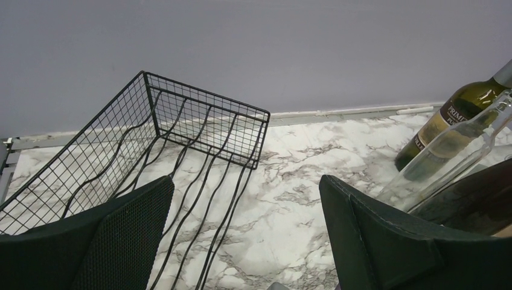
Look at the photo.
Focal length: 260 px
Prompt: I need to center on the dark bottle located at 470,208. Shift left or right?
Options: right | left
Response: right

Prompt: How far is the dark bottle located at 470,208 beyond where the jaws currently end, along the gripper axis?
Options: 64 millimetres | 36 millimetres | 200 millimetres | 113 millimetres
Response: 64 millimetres

